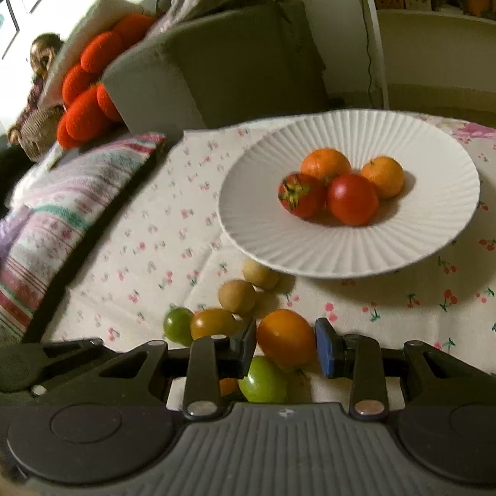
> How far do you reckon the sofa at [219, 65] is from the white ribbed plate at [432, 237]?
432 mm
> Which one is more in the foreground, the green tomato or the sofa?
The green tomato
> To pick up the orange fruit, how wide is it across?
27 mm
